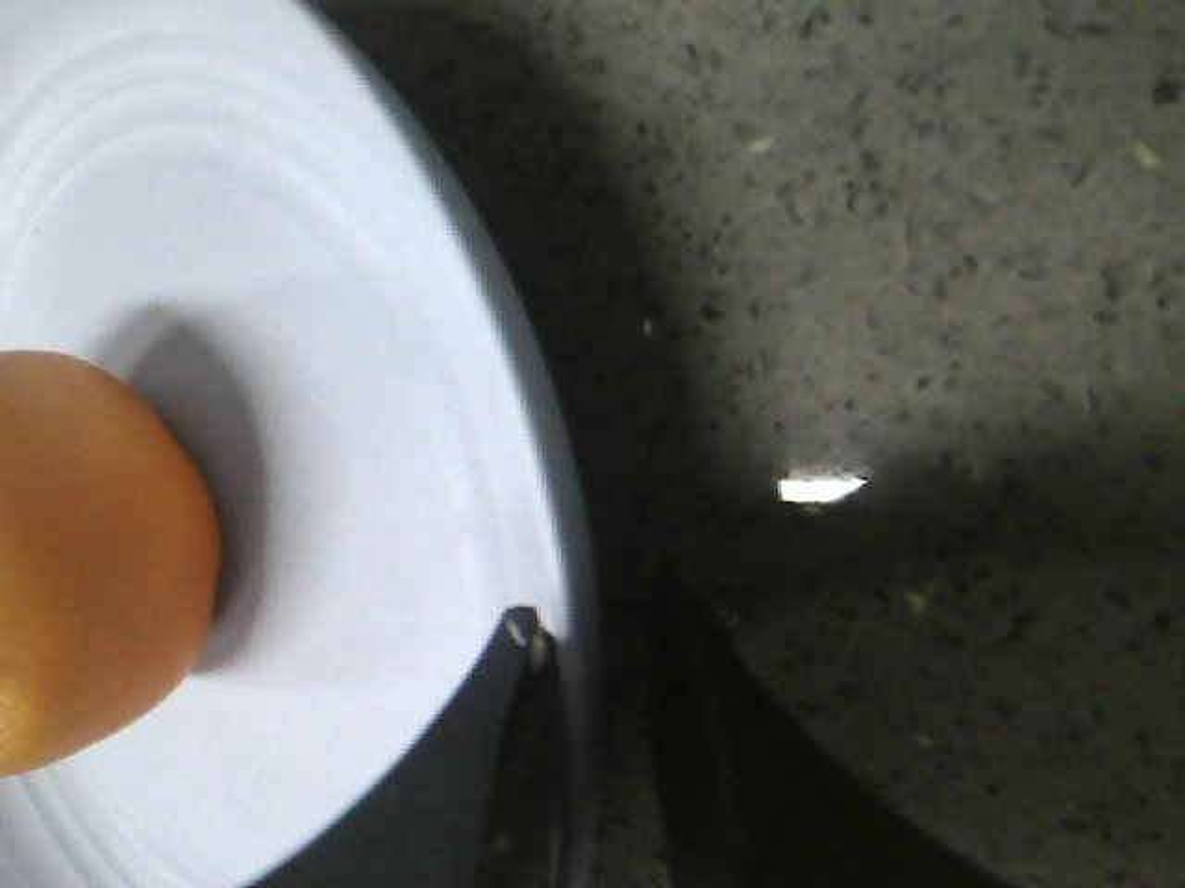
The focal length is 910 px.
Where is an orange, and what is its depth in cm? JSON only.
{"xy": [108, 526], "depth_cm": 13.8}
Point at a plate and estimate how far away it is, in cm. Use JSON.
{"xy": [236, 230], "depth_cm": 15.7}
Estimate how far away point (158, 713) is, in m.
0.19
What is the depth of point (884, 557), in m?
0.12
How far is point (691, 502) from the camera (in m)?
0.13
